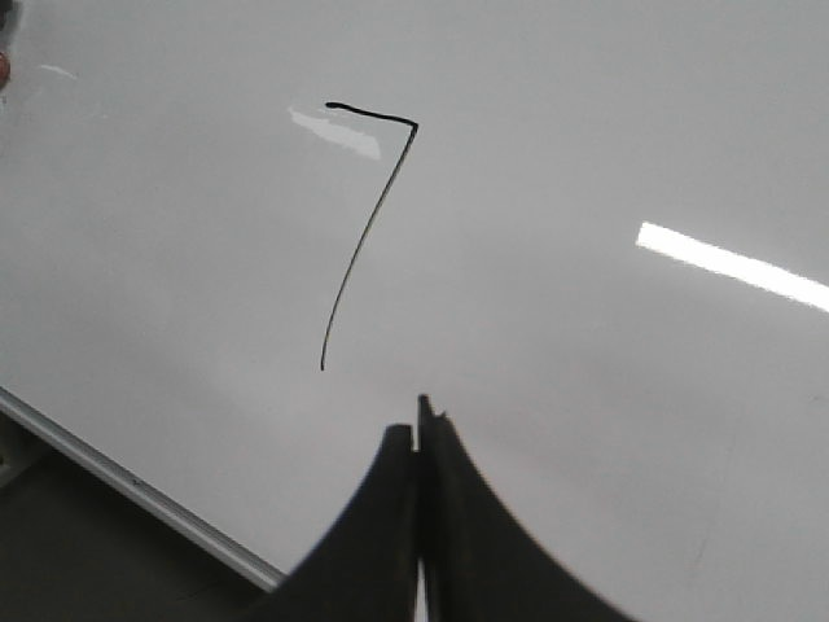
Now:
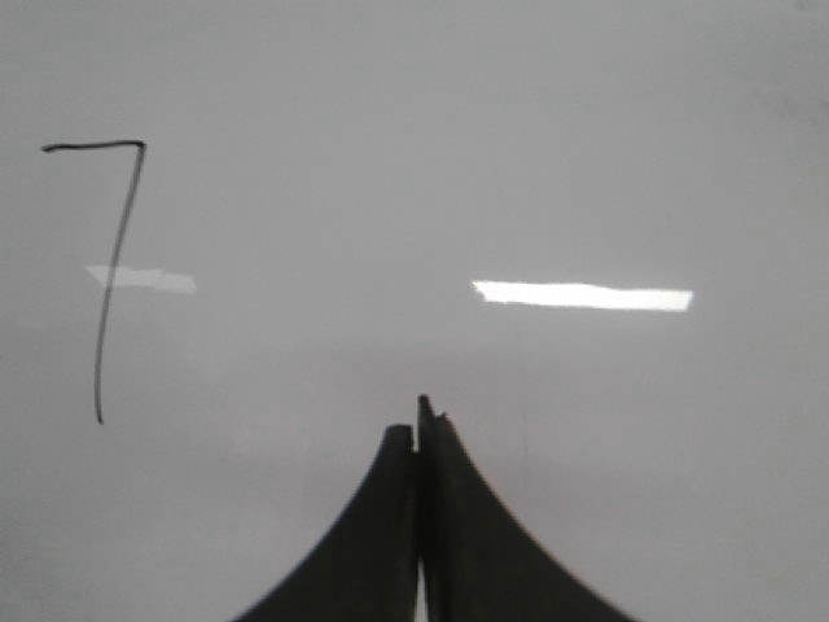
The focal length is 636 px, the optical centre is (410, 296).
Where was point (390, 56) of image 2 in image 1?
[692, 103]
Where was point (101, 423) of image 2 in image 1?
[322, 369]
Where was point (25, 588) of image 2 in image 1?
[232, 469]
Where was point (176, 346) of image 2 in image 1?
[399, 322]
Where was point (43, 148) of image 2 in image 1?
[327, 103]
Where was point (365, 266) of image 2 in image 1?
[594, 309]
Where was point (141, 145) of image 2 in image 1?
[414, 126]
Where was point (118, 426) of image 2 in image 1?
[335, 372]
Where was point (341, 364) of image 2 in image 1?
[542, 392]
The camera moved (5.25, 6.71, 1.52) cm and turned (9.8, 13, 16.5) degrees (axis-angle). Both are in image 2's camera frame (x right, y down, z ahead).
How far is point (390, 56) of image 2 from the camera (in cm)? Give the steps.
Same point in image 1: (692, 103)
Lens distortion: small
With the camera's turn undone = (692, 103) rotated by (-9.8, -13, -16.5) degrees = (483, 179)
Shift in y = 179 - 56 = 123 px
Pixels from centre = 179 - 296 = -117 px
Depth = (focal length · move down - pixels from centre · move ahead) / shift = (636 · 6.71 - (-117) · 1.52) / 123 = (4267.56 - (-177.84)) / 123 = 4445.4 / 123 = 36.1 cm
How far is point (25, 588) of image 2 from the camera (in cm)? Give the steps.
Same point in image 1: (232, 469)
Lens distortion: small
With the camera's turn undone = (232, 469) rotated by (-9.8, -13, -16.5) degrees = (130, 689)
Shift in x = 130 - 25 = 105 px
Pixels from centre = 130 - 410 = -280 px
Depth = (focal length · move right - pixels from centre · move ahead) / shift = (636 · 5.25 - (-280) · 1.52) / 105 = (3339 - (-425.6)) / 105 = 3764.6 / 105 = 35.9 cm
